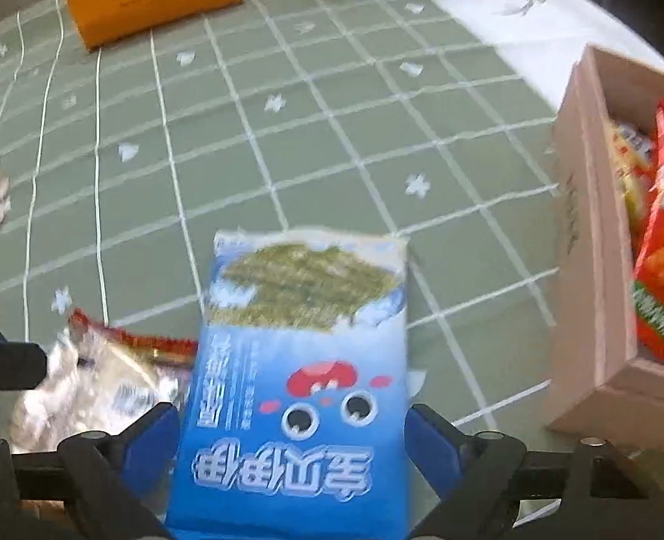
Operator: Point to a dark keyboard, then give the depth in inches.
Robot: I can't spot any dark keyboard.
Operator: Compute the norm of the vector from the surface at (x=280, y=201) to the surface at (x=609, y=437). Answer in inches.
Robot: 7.9 in
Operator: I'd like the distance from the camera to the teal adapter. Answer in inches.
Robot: The camera can't see the teal adapter from here.
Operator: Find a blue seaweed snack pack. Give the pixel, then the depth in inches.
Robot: (x=297, y=372), 5.8 in
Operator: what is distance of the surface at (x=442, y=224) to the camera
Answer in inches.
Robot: 9.3 in
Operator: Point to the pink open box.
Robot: (x=592, y=278)
